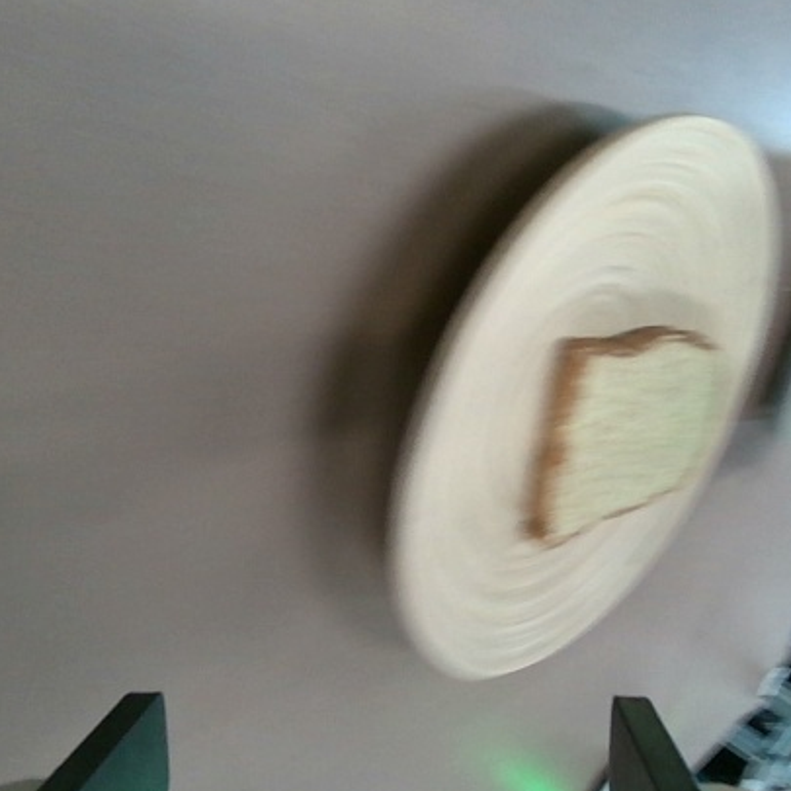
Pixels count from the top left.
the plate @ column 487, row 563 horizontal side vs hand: Right.
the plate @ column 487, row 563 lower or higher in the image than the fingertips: Higher.
